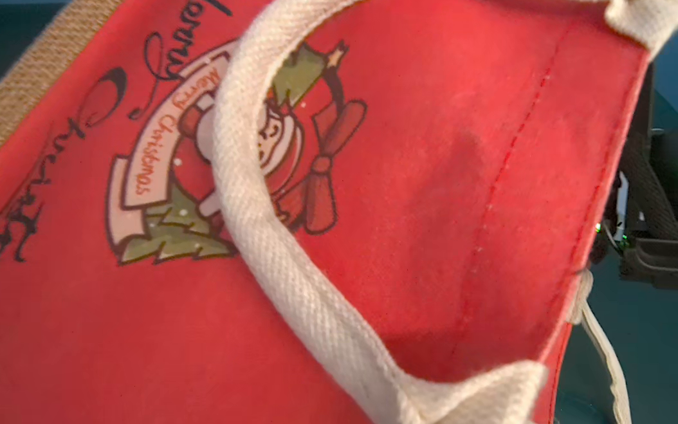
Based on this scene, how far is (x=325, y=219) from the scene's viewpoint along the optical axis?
131 millimetres

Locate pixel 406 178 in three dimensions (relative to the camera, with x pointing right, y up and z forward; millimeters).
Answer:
(20, 8, 126)

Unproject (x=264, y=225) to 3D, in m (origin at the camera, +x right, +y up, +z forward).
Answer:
(-0.019, -0.004, 0.127)

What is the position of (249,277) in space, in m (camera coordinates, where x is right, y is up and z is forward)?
(-0.025, -0.019, 0.134)

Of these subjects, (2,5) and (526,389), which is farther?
(2,5)

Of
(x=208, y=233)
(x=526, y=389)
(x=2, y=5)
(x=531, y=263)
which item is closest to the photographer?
(x=526, y=389)

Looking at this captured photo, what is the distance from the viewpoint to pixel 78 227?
0.169 meters

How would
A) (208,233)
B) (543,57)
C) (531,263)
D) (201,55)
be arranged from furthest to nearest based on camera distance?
(201,55) > (208,233) > (543,57) > (531,263)

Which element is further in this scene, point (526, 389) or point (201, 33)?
point (201, 33)

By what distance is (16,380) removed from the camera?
5.91 inches

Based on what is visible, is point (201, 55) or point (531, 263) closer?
point (531, 263)

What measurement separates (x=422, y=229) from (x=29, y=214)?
145 mm

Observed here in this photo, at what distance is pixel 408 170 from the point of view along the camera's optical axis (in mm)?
126

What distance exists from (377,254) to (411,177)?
23mm

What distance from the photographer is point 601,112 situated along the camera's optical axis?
0.355 ft

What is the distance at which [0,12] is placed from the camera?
478 millimetres

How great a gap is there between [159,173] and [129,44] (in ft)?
0.243

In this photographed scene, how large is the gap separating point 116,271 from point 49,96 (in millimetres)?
96

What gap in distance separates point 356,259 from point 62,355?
9.6cm

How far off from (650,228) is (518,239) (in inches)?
4.93

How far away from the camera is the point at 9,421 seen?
14.5cm

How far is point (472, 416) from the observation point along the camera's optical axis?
2.97 inches

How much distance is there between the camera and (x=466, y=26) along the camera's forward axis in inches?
5.45
